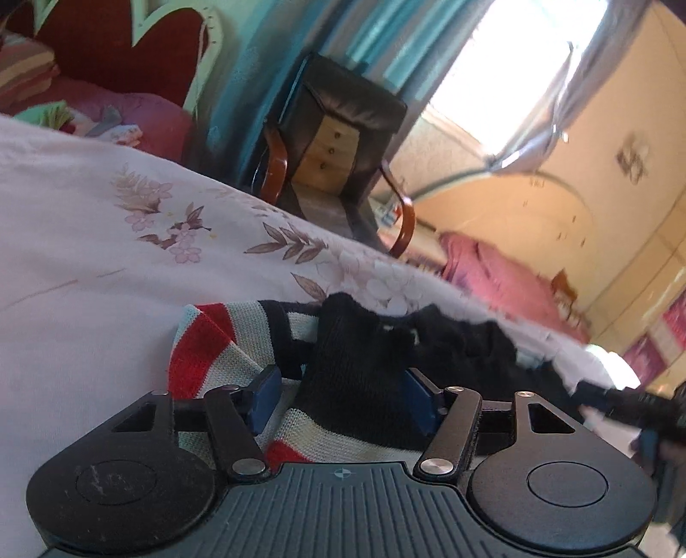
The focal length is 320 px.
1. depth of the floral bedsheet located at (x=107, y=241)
149 millimetres
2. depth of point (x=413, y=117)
1162 millimetres
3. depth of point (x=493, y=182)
1485 millimetres
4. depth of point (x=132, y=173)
189 millimetres
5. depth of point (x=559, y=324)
1741 millimetres
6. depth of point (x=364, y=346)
184 millimetres
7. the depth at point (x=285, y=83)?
988 millimetres
